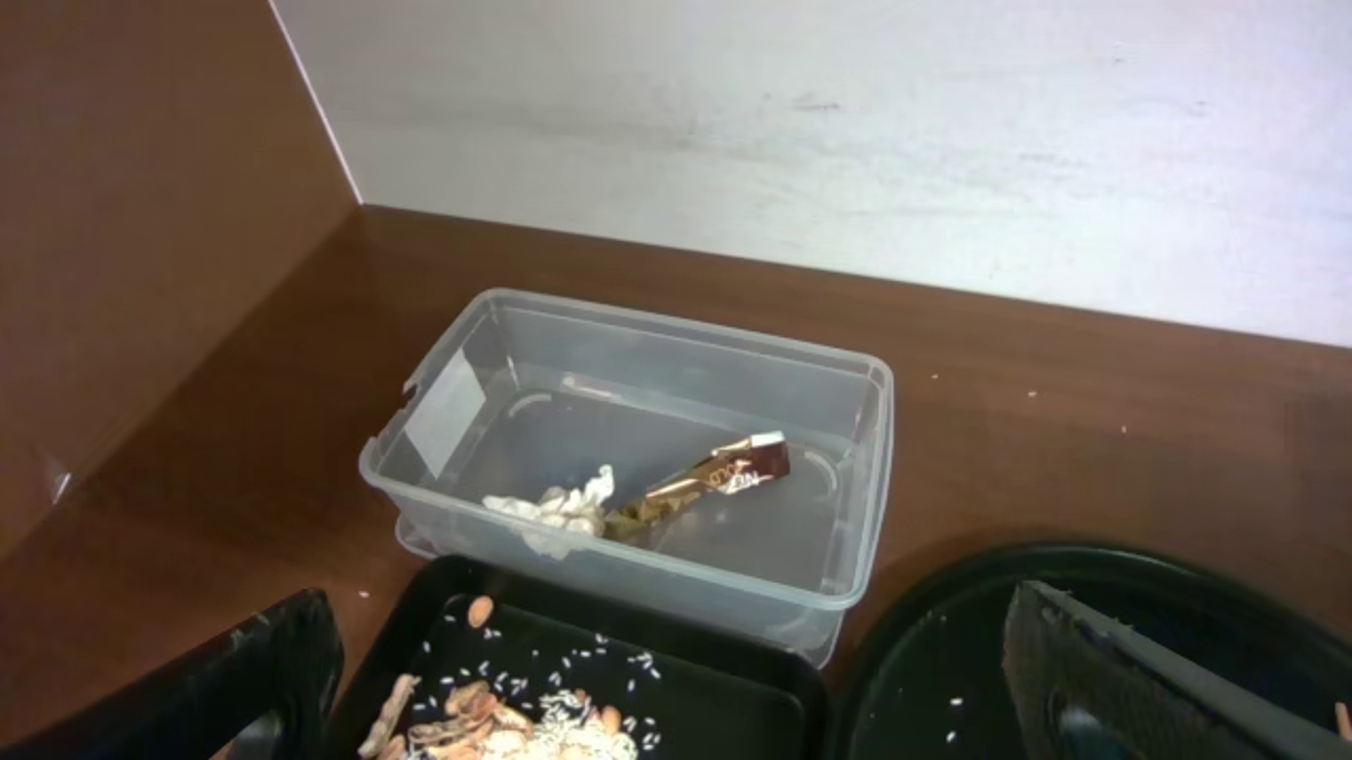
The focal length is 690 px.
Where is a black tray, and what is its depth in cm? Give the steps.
Location: (734, 704)
Edge pixels: (368, 658), (797, 658)
Apparent span = 797 - 368 = 429 px
Physical span ≈ 26.2 cm
Distance = focal length * physical span / apparent span = 690 * 26.2 / 429 = 42.1 cm
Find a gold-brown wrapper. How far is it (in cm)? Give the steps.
Location: (748, 463)
Edge pixels: (606, 522), (786, 447)
Apparent span = sqrt((786 - 606)^2 + (522 - 447)^2) = 195 px
Physical span ≈ 14.1 cm
Distance = focal length * physical span / apparent span = 690 * 14.1 / 195 = 49.9 cm
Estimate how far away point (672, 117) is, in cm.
61.8
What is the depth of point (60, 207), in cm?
51.2
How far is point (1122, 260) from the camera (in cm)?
59.7
